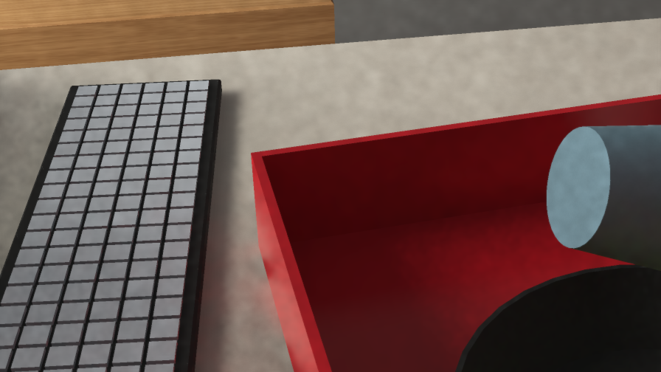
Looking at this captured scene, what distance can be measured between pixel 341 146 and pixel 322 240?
73mm

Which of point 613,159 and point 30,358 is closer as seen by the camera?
point 613,159

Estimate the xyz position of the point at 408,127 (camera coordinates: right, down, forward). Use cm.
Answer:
(6.3, -4.8, 78.7)

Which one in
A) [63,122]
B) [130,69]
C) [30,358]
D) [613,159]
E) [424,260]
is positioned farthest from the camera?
[130,69]

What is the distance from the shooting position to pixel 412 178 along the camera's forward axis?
0.651 metres

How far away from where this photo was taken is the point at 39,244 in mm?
639

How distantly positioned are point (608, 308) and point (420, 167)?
0.159 m

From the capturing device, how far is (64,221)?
0.661m

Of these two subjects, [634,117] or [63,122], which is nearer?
[634,117]

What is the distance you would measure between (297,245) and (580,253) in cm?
18.9

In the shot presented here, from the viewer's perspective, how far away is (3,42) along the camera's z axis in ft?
5.205

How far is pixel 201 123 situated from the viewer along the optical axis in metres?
0.767

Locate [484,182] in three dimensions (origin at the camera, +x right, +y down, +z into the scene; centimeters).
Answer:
(10.6, -0.2, 66.7)

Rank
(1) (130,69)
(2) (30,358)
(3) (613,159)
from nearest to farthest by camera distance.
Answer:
(3) (613,159) → (2) (30,358) → (1) (130,69)

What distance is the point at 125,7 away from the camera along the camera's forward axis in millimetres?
1624

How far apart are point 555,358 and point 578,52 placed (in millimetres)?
423

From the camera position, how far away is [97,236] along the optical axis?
2.116 ft

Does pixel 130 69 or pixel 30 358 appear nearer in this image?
pixel 30 358

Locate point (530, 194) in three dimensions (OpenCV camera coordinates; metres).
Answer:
(0.141, 0.006, 0.682)

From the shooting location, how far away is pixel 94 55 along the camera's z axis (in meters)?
1.619

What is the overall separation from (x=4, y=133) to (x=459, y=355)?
43.9 centimetres

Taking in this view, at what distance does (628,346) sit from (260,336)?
21.6cm

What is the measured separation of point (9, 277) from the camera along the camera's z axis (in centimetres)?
61.1
